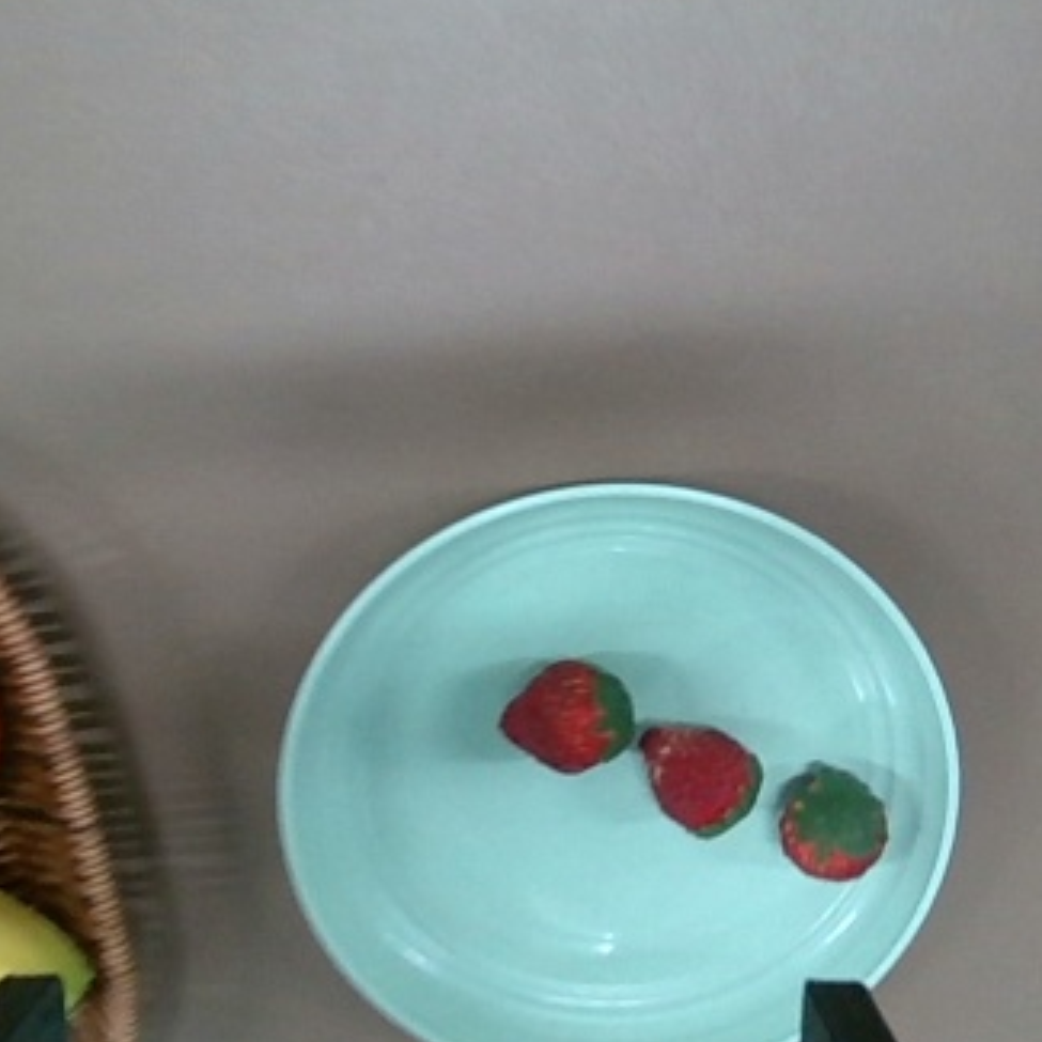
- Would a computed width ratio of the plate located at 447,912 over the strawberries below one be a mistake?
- Yes
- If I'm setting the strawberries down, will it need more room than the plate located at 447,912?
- No
